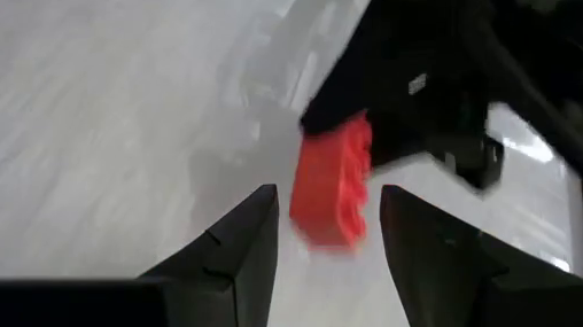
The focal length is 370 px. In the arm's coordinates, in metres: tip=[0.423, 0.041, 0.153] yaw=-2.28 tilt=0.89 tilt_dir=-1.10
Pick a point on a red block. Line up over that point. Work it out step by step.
Red block: pixel (333, 166)
Going straight down, the gripper lands at: (204, 266)
Error right in the picture: about 0.021 m
Error up in the picture: about 0.026 m
Picture right, in the arm's axes = (cos(yaw), sin(yaw)) = (cos(-2.28), sin(-2.28)) = (-0.651, -0.759)
Picture up, in the arm's axes = (-sin(yaw), cos(yaw)) = (0.759, -0.651)
Move = error right * picture right + error up * picture up = 0.021 * (-0.651, -0.759) + 0.026 * (0.759, -0.651) = (0.006, -0.033) m
Target = tip + move = (0.423, 0.041) + (0.006, -0.033) = (0.429, 0.008) m
Distance to move = sqrt(0.006^2 + (-0.033)^2) = 0.034 m
Lined up already (within 0.02 m)? 0.034 >= 0.02, so no
